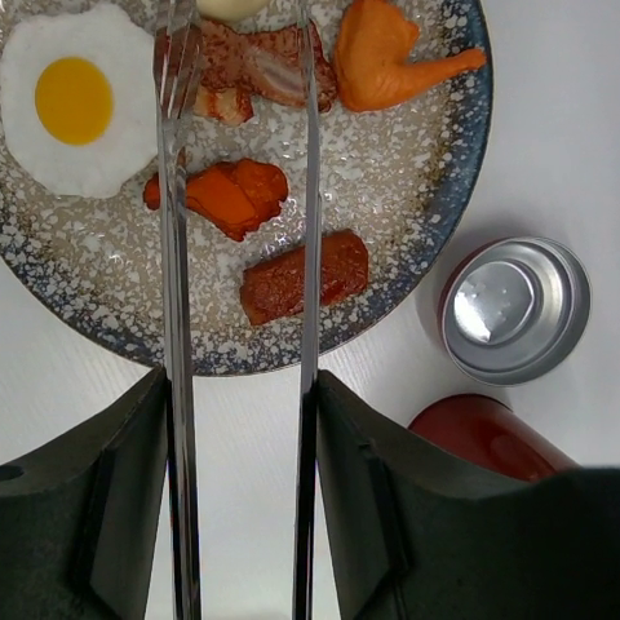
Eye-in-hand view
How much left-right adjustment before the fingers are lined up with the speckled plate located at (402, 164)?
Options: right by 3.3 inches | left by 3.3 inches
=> right by 3.3 inches
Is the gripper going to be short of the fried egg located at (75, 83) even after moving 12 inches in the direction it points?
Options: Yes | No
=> No
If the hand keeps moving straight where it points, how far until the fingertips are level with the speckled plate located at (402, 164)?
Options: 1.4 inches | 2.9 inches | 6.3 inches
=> 6.3 inches
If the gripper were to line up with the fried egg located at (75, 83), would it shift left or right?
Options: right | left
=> left
